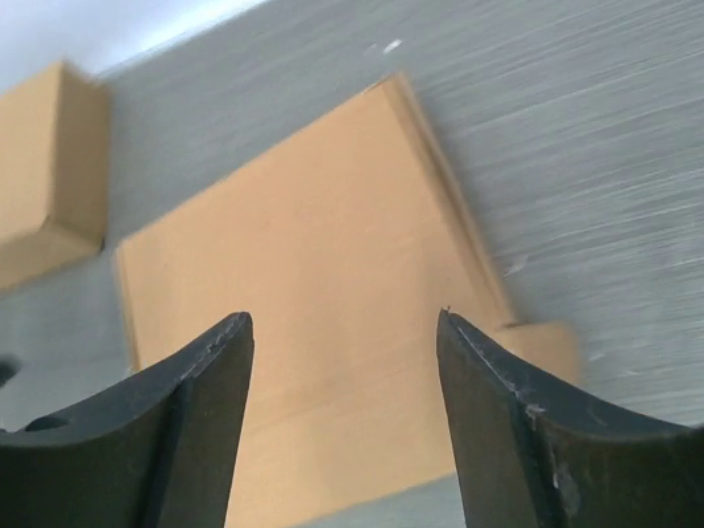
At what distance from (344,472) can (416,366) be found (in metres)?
0.073

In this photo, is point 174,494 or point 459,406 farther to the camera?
point 459,406

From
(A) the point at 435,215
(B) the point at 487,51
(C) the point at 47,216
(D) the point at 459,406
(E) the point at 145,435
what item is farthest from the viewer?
(C) the point at 47,216

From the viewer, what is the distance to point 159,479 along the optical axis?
0.078 metres

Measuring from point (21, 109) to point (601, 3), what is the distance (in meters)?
0.544

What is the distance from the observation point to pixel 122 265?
1.340 ft

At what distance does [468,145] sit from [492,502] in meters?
0.313

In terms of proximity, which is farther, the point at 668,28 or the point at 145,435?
the point at 668,28

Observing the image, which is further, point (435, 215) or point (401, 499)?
point (401, 499)

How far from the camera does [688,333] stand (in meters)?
0.289

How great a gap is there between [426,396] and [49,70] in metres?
0.504

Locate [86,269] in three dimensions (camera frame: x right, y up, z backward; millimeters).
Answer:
(-267, -6, -520)

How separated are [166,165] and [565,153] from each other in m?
0.361

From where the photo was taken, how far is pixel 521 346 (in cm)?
27.1

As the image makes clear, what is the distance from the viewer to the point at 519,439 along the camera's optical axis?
78 mm

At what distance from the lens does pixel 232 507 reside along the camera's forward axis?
0.317 m

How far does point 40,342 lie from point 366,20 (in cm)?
44.6

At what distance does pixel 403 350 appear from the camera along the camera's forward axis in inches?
11.52

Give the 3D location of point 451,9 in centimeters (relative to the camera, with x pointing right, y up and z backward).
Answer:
(7.8, 20.0, -40.6)

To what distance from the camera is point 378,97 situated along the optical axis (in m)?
0.340

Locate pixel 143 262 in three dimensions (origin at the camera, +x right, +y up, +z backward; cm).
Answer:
(-16.0, 0.2, -39.9)

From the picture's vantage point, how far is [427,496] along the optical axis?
0.328 metres

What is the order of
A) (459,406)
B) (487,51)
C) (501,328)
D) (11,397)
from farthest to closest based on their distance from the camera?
(11,397), (487,51), (501,328), (459,406)
